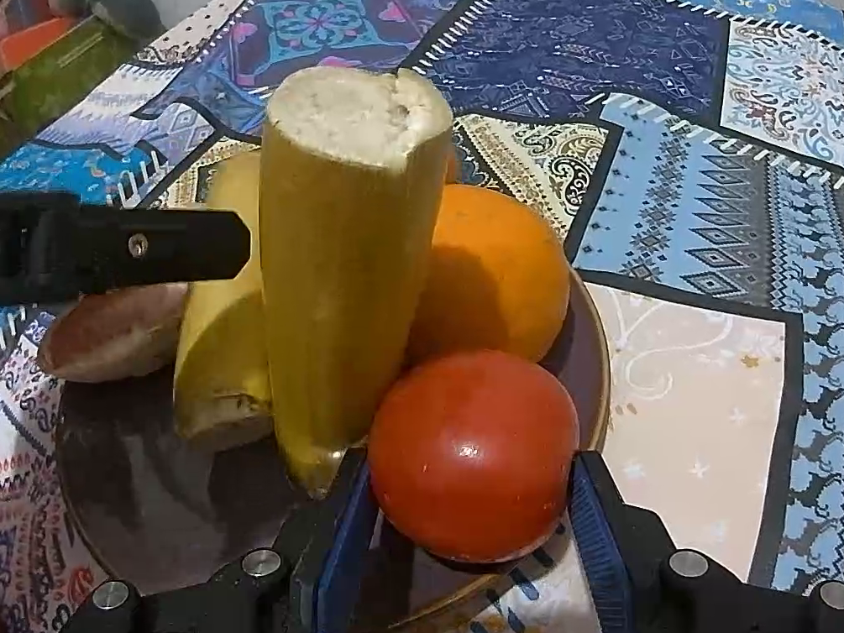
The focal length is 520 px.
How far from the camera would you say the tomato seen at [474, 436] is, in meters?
0.100 m
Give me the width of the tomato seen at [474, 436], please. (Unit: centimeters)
4.3 cm
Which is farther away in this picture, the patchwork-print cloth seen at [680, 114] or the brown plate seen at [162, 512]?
The patchwork-print cloth
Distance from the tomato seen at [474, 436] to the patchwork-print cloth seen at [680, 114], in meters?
0.247 m
